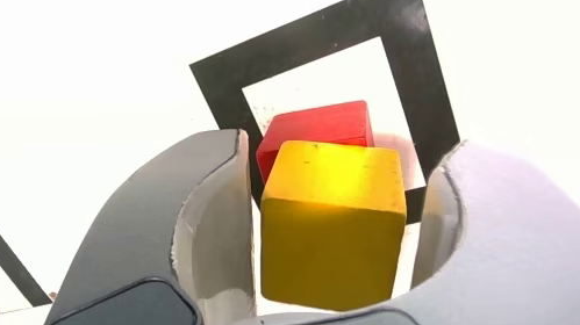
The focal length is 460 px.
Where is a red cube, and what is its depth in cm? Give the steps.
Pixel: (341, 124)
Edges: (257, 153), (368, 116)
Span in the image = sqrt((368 - 257)^2 + (153 - 116)^2) = 117 px
True span: about 4.4 cm
Distance from the camera = focal length * true span / span in the image = 460 * 4.4 / 117 = 17.3 cm
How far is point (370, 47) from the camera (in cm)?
17.9
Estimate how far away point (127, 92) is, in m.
0.214
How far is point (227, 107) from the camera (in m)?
0.206
